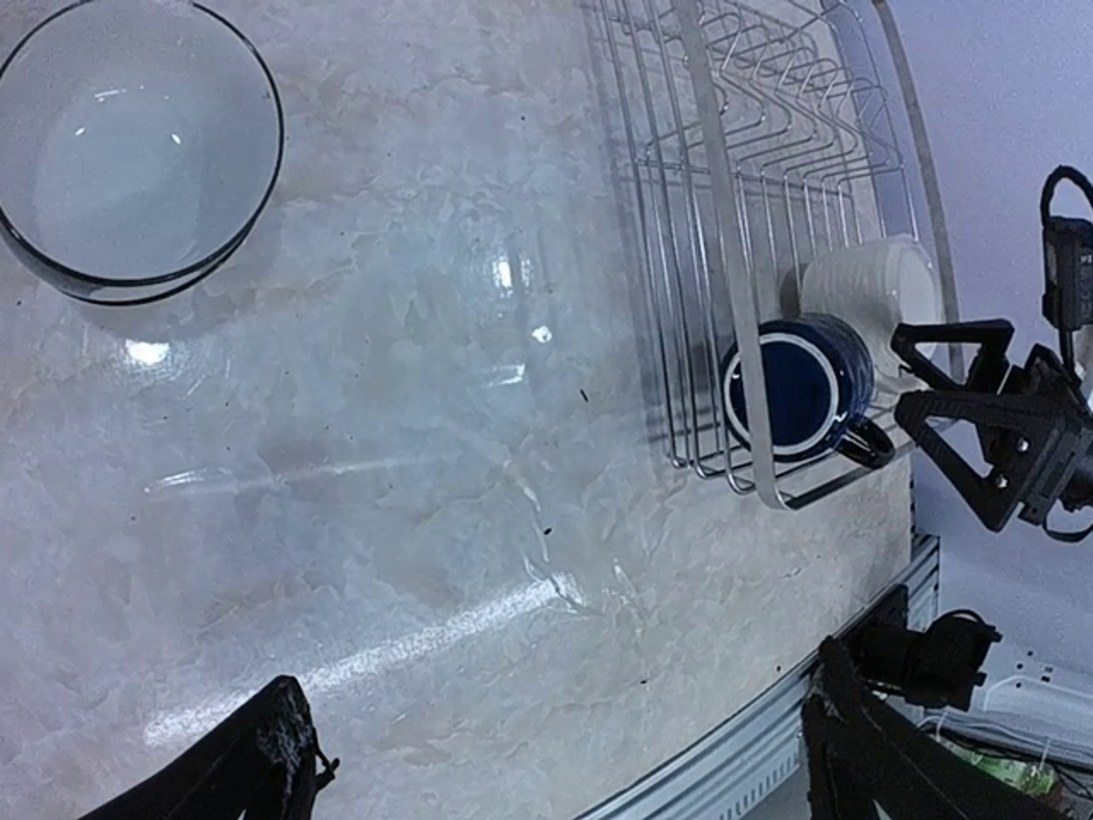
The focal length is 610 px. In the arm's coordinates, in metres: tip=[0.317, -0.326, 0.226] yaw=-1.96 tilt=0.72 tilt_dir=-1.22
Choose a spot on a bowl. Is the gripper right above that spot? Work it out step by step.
Bowl: at (142, 118)
Spot straight below the gripper: (311, 523)
Error right in the picture ≈ -0.087 m
Error up in the picture ≈ 0.174 m
Picture right, in the arm's axes = (cos(yaw), sin(yaw)) = (cos(-1.96), sin(-1.96)) = (-0.379, -0.925)
Picture up, in the arm's axes = (-sin(yaw), cos(yaw)) = (0.925, -0.379)
Move = error right × picture right + error up × picture up = -0.087 × (-0.379, -0.925) + 0.174 × (0.925, -0.379) = (0.194, 0.015) m
Target = tip + move = (0.317, -0.326) + (0.194, 0.015) = (0.511, -0.311) m
Distance to move = √(0.194² + 0.015²) = 0.195 m
Lined up (within 0.02 m)? 0.195 ≥ 0.02, so no
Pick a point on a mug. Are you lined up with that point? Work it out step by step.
Mug: at (817, 363)
Spot straight below the gripper: (311, 523)
Error right in the picture ≈ 0.249 m
Error up in the picture ≈ 0.075 m
Picture right, in the arm's axes = (cos(yaw), sin(yaw)) = (cos(-1.96), sin(-1.96)) = (-0.379, -0.925)
Picture up, in the arm's axes = (-sin(yaw), cos(yaw)) = (0.925, -0.379)
Move = error right × picture right + error up × picture up = 0.249 × (-0.379, -0.925) + 0.075 × (0.925, -0.379) = (-0.025, -0.259) m
Target = tip + move = (0.317, -0.326) + (-0.025, -0.259) = (0.292, -0.585) m
Distance to move = √((-0.025)² + (-0.259)²) = 0.260 m
Lined up (within 0.02 m)? 0.260 ≥ 0.02, so no
